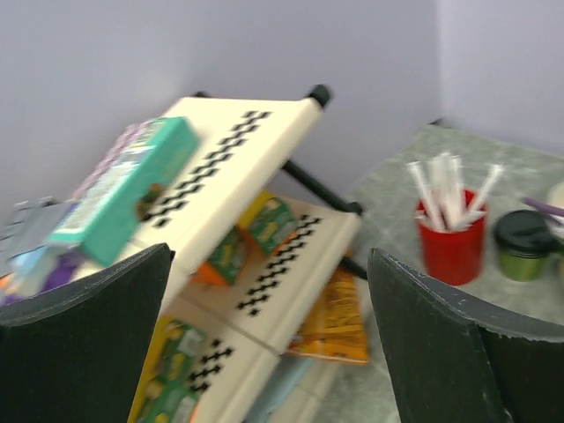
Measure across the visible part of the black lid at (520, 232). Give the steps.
Physical size ≈ 8.1 cm
Opposite edges: (509, 213), (536, 257)
Apparent size = √((536 − 509)² + (257 − 213)²) = 52 px
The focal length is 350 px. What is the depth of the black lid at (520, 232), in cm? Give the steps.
Distance from the camera = focal length × physical size ÷ apparent size = 350 × 8.1 ÷ 52 = 54.5 cm
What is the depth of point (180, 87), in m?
0.522
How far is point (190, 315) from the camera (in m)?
0.506
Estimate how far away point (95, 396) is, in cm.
9.1
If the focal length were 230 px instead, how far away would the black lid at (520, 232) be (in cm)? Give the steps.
Distance from the camera = focal length × physical size ÷ apparent size = 230 × 8.1 ÷ 52 = 35.8 cm
